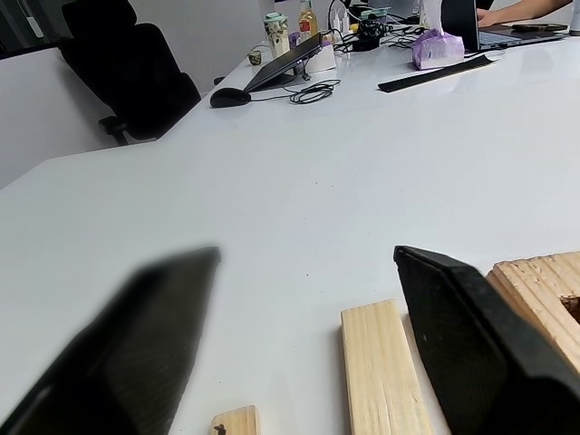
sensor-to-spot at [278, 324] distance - 199mm
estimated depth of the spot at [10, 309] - 260mm
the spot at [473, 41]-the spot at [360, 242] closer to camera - the spot at [360, 242]
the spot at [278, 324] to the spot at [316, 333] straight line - 29mm
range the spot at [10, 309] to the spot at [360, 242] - 340mm
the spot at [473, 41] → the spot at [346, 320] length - 871mm
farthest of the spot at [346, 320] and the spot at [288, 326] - the spot at [288, 326]
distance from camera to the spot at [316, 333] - 189mm
